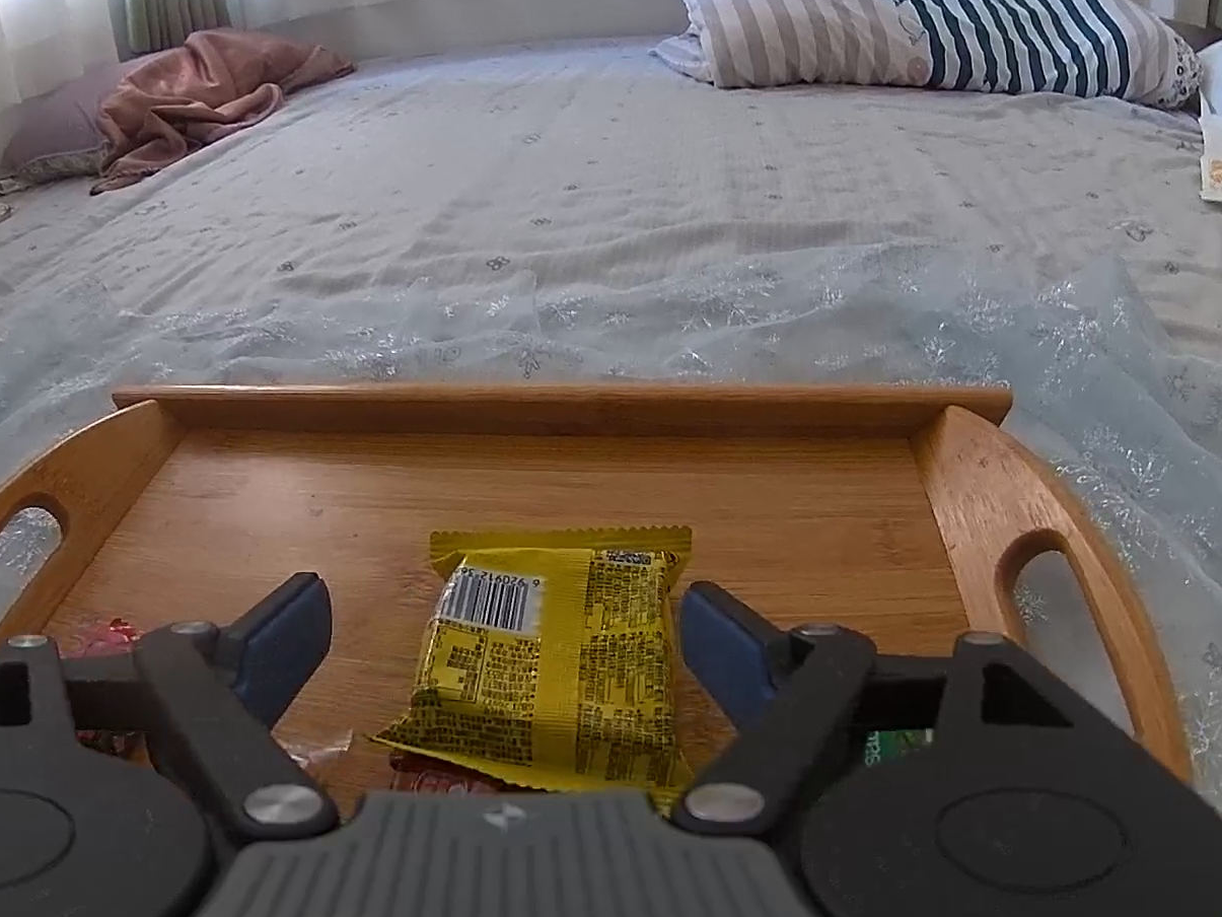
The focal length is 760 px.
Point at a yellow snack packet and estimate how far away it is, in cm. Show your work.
Position in the image: (547, 653)
Endpoints: (418, 668), (672, 668)
Apparent size = 672 − 418 = 254 px
Actual size ≈ 6.1 cm
Distance from the camera = focal length × actual size / apparent size = 760 × 6.1 / 254 = 18.3 cm
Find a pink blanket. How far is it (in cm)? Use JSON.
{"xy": [225, 85], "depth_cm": 114.2}
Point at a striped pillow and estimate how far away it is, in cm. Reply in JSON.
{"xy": [778, 12], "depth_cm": 86.1}
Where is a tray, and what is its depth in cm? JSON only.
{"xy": [884, 511], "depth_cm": 22.4}
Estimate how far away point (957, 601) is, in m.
0.188
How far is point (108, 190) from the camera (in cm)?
84.9
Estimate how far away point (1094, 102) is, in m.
0.772
